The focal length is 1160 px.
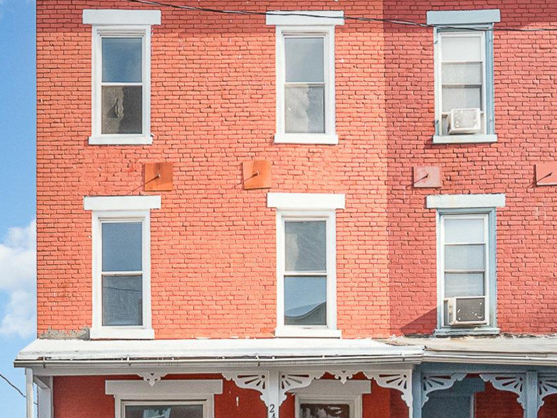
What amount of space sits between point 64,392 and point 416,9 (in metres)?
7.77

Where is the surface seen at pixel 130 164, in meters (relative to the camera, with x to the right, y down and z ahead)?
(-2.20, -0.65, 17.20)

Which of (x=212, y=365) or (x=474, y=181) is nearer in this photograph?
(x=212, y=365)

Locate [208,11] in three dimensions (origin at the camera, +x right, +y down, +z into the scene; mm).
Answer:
(-1057, -2954, 17613)

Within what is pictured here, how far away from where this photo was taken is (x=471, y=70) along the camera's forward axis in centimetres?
1805

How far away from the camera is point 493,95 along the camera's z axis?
17877 millimetres

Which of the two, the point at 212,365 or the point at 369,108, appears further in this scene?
the point at 369,108

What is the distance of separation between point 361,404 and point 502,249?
122 inches

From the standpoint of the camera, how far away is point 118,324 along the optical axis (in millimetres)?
16949

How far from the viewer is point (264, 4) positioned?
1775cm

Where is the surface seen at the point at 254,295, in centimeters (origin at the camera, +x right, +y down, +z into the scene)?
(-35, 126, 1703)

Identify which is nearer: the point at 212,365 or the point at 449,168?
the point at 212,365

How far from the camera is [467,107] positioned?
708 inches

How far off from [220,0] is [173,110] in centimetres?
184

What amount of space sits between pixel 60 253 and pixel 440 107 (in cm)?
611

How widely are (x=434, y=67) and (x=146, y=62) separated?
432 cm

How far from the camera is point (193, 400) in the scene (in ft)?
55.2

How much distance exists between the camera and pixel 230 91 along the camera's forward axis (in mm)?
17517

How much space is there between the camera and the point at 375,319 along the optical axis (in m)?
17.3

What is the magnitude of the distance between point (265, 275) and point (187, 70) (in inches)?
129

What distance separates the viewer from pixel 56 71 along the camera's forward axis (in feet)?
56.6
